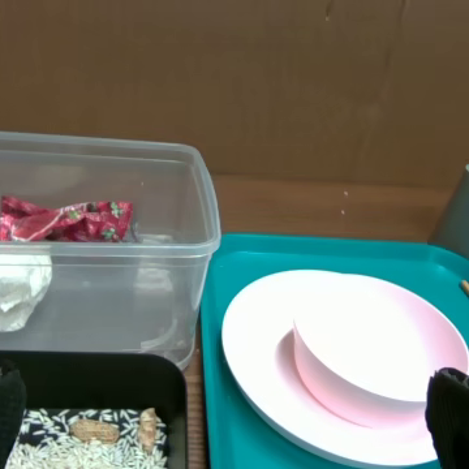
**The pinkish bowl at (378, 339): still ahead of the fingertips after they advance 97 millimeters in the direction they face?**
Yes

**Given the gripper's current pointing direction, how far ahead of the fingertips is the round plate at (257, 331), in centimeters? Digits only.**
19.0

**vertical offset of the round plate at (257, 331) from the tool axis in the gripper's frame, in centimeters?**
down 13.8

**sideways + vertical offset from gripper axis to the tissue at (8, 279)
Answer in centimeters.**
left 12.7, then down 5.8

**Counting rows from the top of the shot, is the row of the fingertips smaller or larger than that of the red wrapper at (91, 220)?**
Larger

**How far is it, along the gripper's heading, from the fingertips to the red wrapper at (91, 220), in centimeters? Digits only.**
26.8

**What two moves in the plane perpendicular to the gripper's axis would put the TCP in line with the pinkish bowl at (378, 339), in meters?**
right 0.122, then down 0.153

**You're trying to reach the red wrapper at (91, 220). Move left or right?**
left

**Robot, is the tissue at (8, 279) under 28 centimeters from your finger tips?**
Yes

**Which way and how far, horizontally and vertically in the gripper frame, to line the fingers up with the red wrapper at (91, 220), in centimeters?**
left 11.9, then down 8.0

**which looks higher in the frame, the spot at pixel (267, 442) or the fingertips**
The fingertips

